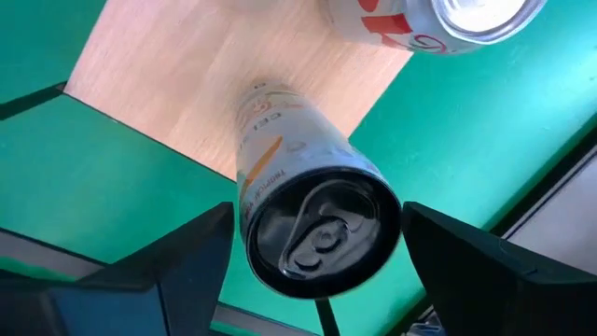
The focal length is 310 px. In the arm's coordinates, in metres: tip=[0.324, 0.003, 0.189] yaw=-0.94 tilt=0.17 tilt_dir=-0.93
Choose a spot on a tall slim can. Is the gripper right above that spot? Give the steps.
Tall slim can: pixel (298, 197)
Spot straight below the gripper: (327, 220)
Error right in the image ≈ -0.012 m
Error up in the image ≈ 0.014 m
Image right, in the arm's axes = (cos(yaw), sin(yaw)) = (cos(-0.94), sin(-0.94)) = (0.590, -0.808)
Image up, in the arm's axes = (-sin(yaw), cos(yaw)) = (0.808, 0.590)
Move = error right · image right + error up · image up = -0.012 · (0.590, -0.808) + 0.014 · (0.808, 0.590) = (0.004, 0.018) m
New position = tip + move = (0.324, 0.003) + (0.004, 0.018) = (0.328, 0.021) m
Length of the move = √(0.004² + 0.018²) = 0.018 m
Lined up (within 0.02 m)? 0.018 < 0.02, so yes
